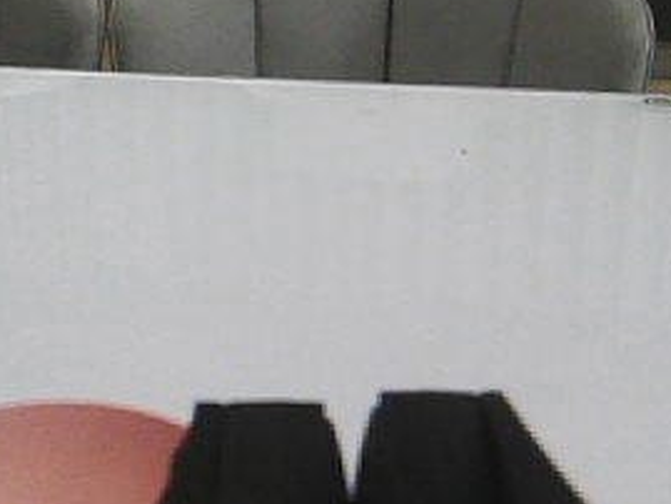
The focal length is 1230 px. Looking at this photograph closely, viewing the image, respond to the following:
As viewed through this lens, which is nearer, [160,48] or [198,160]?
[198,160]

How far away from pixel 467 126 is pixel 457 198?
0.392 feet

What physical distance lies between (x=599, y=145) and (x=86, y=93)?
35.3 cm

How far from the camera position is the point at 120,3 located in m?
1.07

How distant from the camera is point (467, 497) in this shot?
0.334 ft

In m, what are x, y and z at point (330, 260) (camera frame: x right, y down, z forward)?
(-0.003, 0.004, 0.626)

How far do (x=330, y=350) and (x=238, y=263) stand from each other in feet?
0.32

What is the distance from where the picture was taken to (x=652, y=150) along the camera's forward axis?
0.77 meters

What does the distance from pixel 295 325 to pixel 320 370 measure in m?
0.04

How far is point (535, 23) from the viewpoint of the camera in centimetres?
108.9

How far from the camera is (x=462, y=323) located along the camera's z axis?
1.871 feet

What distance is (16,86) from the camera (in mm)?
866

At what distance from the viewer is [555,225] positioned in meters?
0.67

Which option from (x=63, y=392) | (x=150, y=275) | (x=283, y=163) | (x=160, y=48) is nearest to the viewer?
(x=63, y=392)

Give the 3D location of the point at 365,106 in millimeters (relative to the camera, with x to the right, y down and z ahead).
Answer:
(21, -100, 840)

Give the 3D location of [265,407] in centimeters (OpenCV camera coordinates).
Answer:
(-0.6, 1.4, 11.4)

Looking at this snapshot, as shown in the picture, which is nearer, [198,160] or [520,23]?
[198,160]

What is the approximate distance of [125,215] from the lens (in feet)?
2.19

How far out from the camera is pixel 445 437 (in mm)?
111

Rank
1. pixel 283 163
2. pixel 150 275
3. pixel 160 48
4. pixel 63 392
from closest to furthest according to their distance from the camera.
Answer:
pixel 63 392 → pixel 150 275 → pixel 283 163 → pixel 160 48

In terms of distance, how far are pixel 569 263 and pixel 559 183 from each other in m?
0.11

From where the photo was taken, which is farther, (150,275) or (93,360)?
(150,275)

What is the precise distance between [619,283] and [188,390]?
0.746ft
